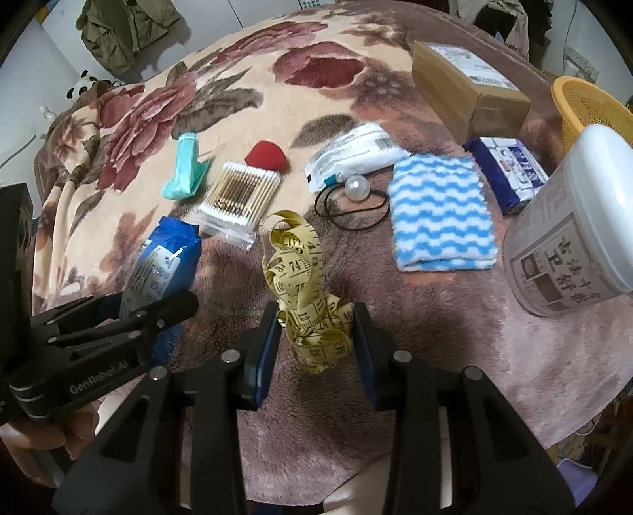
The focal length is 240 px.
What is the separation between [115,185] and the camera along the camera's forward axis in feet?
1.577

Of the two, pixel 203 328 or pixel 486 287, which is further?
pixel 203 328

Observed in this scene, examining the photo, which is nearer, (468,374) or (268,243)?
(468,374)

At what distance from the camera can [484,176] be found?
0.205m

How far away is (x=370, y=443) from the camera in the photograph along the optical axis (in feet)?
0.466

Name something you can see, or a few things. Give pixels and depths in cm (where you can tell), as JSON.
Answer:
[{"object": "bundled yellow measuring tape", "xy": [305, 288], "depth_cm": 10.7}, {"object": "yellow mesh basket", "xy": [594, 106]}, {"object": "cardboard box", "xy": [467, 94], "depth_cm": 17.6}, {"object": "white packet", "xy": [352, 156], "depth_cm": 21.3}, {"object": "pearl", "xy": [356, 197], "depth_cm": 21.7}, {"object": "printed label", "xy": [574, 241]}]

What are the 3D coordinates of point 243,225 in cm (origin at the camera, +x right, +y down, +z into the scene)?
(-7.0, -2.7, 23.9)

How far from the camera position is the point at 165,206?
1.043 ft

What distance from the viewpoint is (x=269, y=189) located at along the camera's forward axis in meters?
0.254

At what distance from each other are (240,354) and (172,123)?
2.052 feet

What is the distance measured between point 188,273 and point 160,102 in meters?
0.764

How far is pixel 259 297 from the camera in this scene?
0.734 feet

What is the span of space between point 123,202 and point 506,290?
63.1cm

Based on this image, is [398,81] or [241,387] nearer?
[241,387]

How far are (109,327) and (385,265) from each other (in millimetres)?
197

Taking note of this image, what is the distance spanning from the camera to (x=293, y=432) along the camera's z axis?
0.518ft

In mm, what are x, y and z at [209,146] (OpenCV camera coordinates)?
(-165, -169, 338)

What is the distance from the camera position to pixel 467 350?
14.7cm
